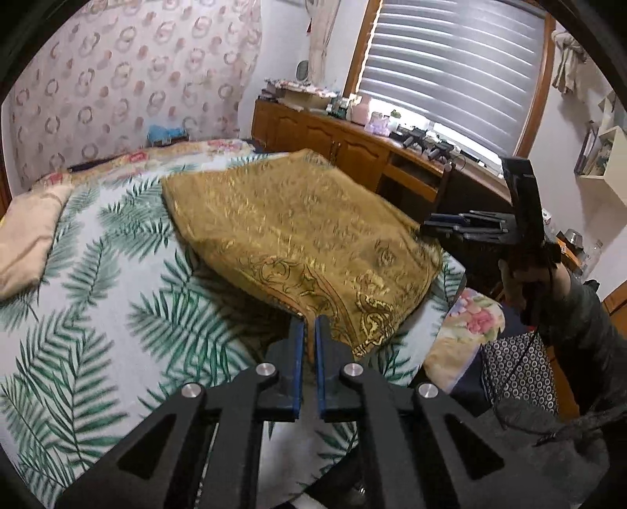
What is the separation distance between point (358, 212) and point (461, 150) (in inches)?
56.63

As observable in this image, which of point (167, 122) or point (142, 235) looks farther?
point (167, 122)

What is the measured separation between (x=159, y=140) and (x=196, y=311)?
1.91m

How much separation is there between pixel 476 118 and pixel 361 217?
155.6cm

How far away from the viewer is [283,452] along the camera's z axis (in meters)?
0.13

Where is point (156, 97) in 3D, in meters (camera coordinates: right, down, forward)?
(-1.232, -1.298, 1.290)

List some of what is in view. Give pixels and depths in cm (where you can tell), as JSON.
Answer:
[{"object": "palm-leaf bed cover", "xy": [98, 294]}, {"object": "beige pillow", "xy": [28, 234]}, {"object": "golden patterned cloth", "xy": [297, 234], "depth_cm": 27.3}]

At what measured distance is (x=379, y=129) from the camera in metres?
1.38

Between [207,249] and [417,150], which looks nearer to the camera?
[207,249]

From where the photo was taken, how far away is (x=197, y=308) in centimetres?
19.4

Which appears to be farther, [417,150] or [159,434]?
[417,150]

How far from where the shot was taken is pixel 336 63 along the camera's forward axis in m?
1.59

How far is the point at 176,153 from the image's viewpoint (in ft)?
3.61

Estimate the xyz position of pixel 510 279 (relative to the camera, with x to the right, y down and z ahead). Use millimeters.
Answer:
(254, 25, 228)

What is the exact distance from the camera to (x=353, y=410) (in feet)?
0.20

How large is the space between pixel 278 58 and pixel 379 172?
1646mm

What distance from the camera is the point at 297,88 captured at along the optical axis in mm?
1499

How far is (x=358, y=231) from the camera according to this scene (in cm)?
28.8
